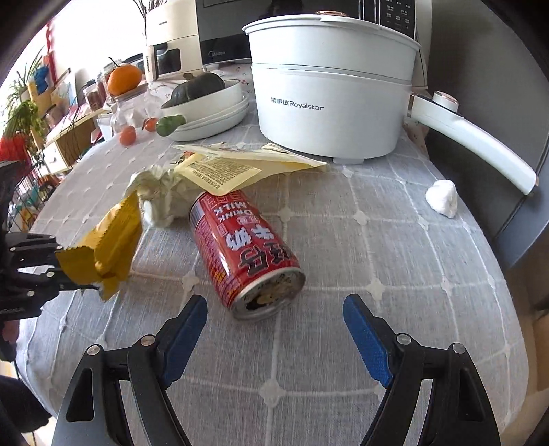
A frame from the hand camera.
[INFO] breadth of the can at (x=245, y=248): 4.7 cm.
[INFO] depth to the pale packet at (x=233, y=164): 16.4 cm.
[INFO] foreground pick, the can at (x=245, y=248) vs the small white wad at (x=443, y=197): The can.
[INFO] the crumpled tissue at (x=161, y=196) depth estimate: 15.7 cm.
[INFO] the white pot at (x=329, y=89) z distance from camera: 16.5 cm.
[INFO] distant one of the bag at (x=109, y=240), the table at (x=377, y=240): The table.
